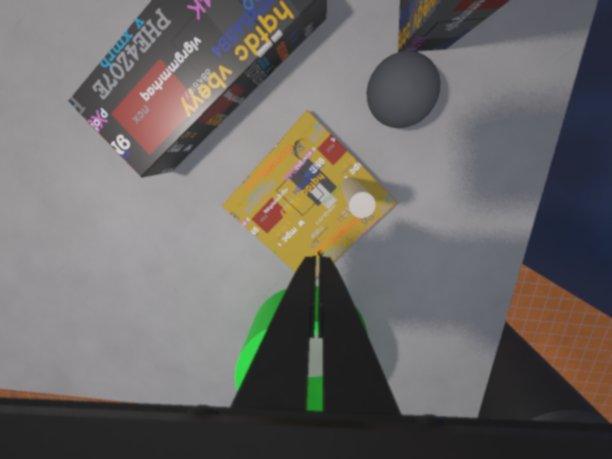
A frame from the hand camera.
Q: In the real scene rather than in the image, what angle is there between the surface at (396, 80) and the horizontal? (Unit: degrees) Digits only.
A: 24
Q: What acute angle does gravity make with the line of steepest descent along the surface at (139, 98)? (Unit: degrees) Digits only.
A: 90
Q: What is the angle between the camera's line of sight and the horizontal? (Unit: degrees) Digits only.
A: 74
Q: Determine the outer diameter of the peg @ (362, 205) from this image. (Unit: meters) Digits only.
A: 0.01
